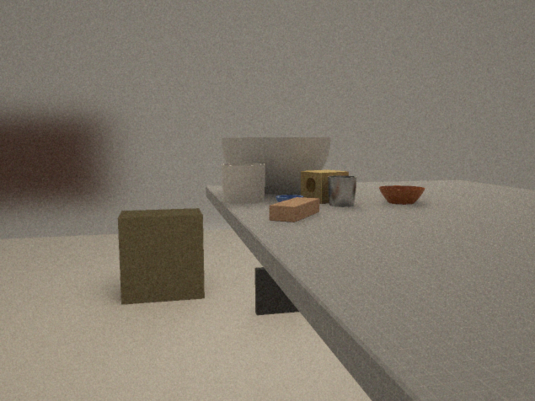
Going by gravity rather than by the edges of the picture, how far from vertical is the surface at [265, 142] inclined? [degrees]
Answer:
approx. 3 deg
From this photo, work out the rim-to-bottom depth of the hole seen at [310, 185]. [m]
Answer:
approx. 0.021 meters
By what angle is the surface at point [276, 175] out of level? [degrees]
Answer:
approx. 53 deg
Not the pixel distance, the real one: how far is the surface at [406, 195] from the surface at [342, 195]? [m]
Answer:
approx. 0.124 meters
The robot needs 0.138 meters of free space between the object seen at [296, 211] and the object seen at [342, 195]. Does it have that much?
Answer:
no
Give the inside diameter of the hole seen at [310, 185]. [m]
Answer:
approx. 0.030 meters
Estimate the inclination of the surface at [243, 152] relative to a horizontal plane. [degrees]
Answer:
approx. 79 deg
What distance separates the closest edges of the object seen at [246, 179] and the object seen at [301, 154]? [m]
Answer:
approx. 0.023 meters
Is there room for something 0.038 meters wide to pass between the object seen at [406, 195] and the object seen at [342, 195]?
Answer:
yes
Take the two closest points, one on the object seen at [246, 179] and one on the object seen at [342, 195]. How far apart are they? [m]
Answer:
approx. 0.130 meters
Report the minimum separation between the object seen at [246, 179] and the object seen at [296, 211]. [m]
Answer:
approx. 0.126 meters
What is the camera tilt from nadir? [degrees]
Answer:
approx. 83 deg
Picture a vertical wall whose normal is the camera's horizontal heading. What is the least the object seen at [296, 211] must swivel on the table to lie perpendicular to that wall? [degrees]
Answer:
approx. 25 deg
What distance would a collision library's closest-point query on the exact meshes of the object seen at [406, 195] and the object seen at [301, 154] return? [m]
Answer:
approx. 0.163 meters
